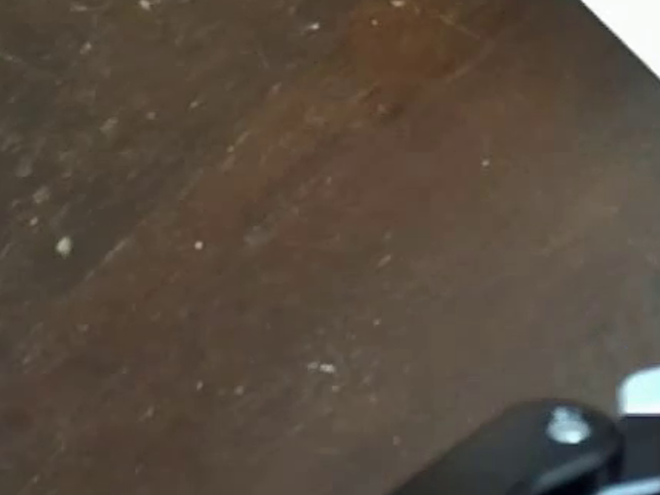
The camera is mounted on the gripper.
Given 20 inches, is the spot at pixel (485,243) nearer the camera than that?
yes

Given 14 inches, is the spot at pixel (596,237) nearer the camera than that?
yes

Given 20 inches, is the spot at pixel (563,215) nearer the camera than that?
yes

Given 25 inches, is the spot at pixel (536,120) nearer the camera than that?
yes

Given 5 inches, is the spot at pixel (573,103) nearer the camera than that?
no

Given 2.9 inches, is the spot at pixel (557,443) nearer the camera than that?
no

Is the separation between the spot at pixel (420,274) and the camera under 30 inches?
yes

